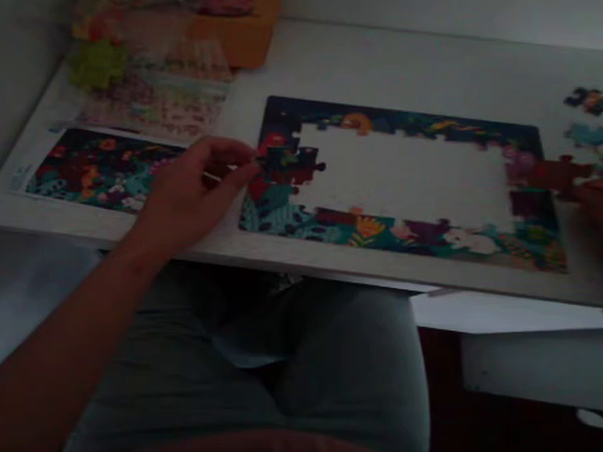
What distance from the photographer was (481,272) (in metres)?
0.423

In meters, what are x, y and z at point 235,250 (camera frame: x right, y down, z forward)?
(-0.063, 0.030, 0.372)

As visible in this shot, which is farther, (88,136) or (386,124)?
(386,124)

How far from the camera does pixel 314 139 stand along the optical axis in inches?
17.79

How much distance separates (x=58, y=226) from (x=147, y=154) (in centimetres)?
13.5

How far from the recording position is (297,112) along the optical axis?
465 mm

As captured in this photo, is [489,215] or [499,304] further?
[499,304]

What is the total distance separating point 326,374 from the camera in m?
0.505

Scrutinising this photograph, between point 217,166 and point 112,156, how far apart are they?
0.405 feet

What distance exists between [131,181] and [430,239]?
0.303 m

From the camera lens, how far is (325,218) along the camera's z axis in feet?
1.346

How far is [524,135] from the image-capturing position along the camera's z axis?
0.516 metres

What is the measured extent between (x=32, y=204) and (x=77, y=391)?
23.1 cm

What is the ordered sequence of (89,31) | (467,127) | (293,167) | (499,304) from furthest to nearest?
(499,304) → (467,127) → (89,31) → (293,167)

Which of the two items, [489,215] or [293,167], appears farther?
[489,215]

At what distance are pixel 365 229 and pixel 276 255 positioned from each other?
9.5 cm

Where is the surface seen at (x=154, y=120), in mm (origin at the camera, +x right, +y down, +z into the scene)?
(-162, -156, 417)

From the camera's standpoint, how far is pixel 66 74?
0.404 meters

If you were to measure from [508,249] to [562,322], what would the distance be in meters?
0.789

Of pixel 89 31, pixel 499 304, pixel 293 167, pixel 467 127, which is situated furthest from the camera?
pixel 499 304

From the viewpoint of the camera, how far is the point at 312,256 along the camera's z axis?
39.0cm

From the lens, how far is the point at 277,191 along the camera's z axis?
1.343 ft

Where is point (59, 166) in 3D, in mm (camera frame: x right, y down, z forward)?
(-245, -81, 364)
